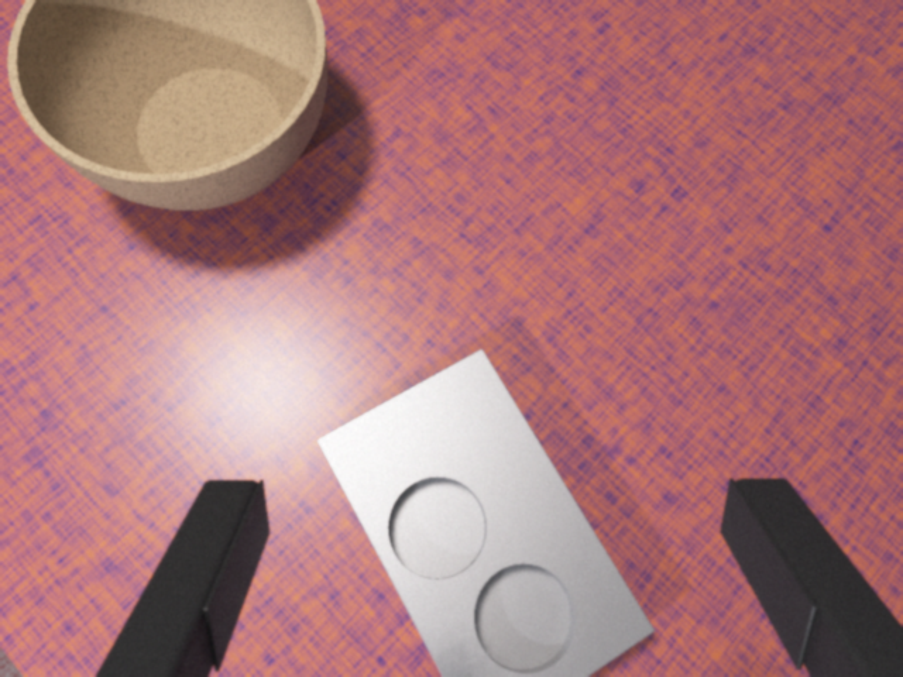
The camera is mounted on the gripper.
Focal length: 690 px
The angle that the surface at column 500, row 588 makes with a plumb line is 90 deg.
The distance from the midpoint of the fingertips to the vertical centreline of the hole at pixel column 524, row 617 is 0.052 metres.
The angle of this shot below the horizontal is 73 deg.
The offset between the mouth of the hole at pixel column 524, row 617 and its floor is 0.012 metres.
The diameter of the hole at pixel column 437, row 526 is 0.047 metres.
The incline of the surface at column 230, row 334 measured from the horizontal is 0 deg.
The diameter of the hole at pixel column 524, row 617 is 0.047 metres.
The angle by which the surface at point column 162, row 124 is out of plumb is 90 deg.
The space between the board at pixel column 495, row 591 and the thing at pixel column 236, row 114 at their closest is 0.123 metres.
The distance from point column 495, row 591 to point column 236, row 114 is 0.294 metres.
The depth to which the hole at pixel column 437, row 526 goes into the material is 0.011 metres.
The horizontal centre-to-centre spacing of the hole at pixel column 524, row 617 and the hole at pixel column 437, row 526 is 0.057 metres.
